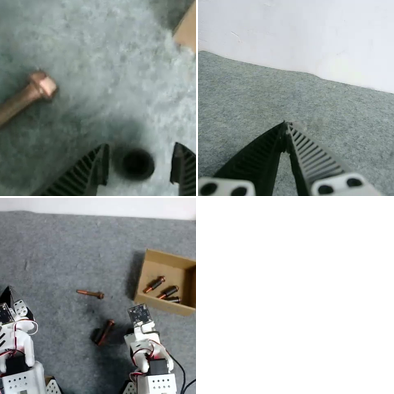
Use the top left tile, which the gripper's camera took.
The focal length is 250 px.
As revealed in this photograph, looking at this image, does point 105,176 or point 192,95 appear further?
point 192,95

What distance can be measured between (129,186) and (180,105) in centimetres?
5.5

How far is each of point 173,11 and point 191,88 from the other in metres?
0.054

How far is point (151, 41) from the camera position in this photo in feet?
0.516

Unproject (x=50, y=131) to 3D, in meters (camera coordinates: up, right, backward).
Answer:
(-0.018, -0.025, -0.141)

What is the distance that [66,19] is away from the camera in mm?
159

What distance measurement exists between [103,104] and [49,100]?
0.030 meters

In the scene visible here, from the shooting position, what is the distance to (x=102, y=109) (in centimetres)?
14.5

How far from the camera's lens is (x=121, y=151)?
0.138 m

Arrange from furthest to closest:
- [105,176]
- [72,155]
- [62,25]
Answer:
[62,25] → [72,155] → [105,176]

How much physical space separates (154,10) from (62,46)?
0.063m

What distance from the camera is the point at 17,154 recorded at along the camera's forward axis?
0.137 metres

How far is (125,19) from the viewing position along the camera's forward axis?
6.32 inches

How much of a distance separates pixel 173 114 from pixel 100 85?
1.82 inches

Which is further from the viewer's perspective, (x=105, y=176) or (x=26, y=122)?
(x=26, y=122)

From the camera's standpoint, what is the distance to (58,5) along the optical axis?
0.530 ft

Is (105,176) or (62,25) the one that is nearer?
(105,176)

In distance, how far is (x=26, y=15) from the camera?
15.9 centimetres

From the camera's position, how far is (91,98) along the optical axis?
14.6 cm

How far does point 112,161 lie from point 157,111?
0.039m

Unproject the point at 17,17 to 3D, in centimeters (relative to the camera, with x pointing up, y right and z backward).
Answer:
(4.7, -4.7, -15.8)

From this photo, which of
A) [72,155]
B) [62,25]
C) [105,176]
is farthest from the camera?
[62,25]

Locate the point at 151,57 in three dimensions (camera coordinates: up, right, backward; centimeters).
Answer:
(2.5, 3.3, -15.4)
